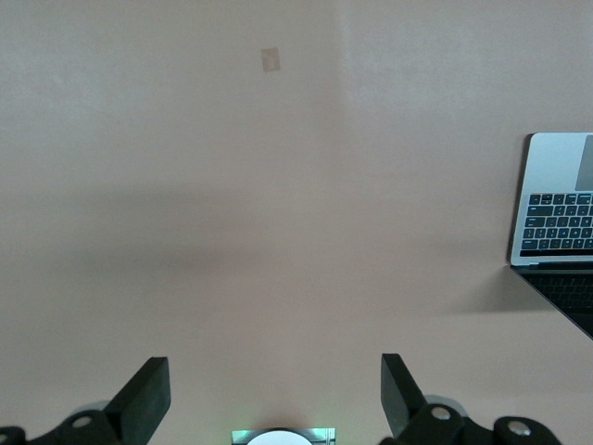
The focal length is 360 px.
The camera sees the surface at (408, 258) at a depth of 58.0 cm.
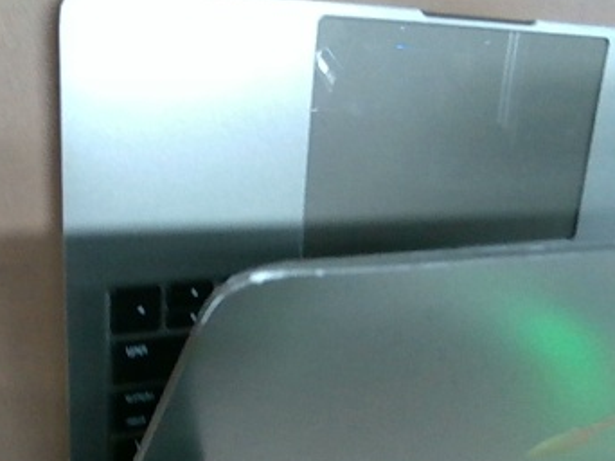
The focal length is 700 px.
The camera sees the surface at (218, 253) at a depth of 23.6 cm.
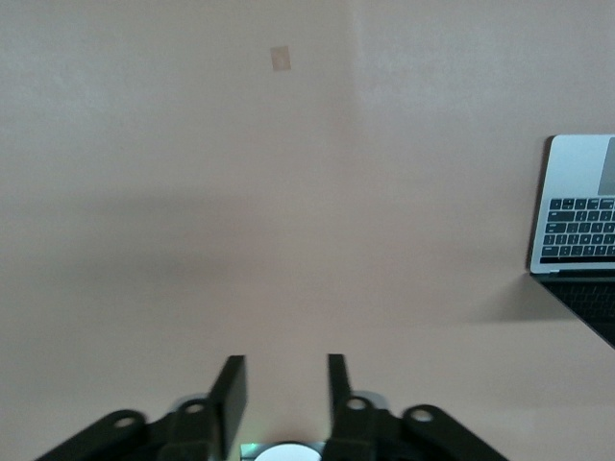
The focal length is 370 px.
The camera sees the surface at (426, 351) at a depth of 62.1 cm.
